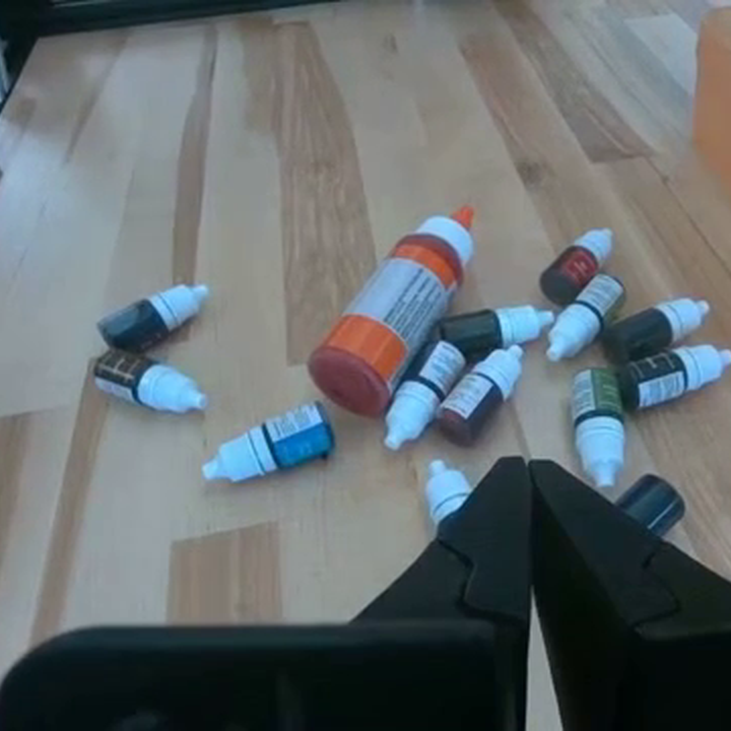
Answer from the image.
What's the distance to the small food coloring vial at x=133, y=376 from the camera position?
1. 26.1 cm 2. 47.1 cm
1
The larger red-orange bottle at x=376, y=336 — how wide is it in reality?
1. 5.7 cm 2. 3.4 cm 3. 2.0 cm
2
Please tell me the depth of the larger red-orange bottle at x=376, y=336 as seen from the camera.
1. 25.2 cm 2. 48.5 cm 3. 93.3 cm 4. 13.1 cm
1
